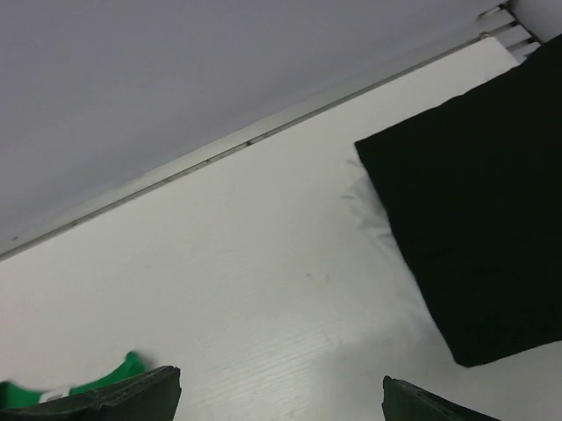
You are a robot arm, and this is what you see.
Does the point at (366, 323) sit beyond the 0.2 m mark from the camera? Write 1 for yes and 0 for no. 1
Give the depth of the black t-shirt at pixel (474, 227) relative to the camera. Use metres. 0.305 m.
Camera distance of the point at (488, 224) (metres)? 0.302 m.
Estimate the camera's range to the point at (227, 386). Use metres. 0.318 m.
